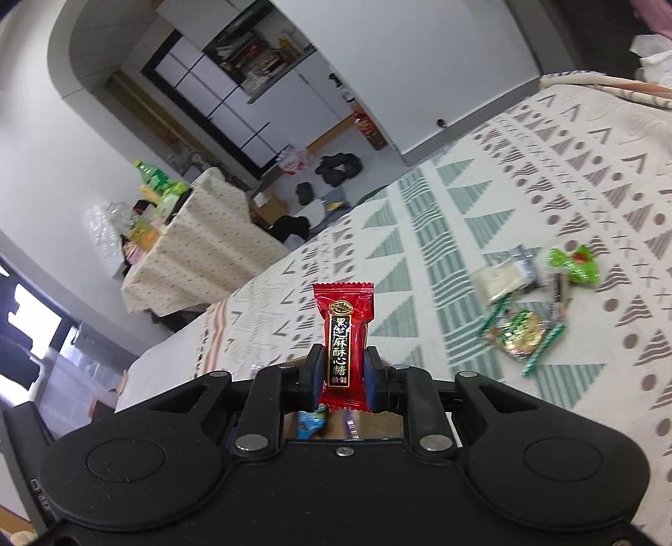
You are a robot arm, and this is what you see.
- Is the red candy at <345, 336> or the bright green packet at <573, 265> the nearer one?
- The red candy.
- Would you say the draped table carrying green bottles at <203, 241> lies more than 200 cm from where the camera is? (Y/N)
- N.
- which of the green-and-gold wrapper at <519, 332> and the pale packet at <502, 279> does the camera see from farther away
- The pale packet.
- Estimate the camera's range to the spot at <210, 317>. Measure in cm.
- 82 cm.
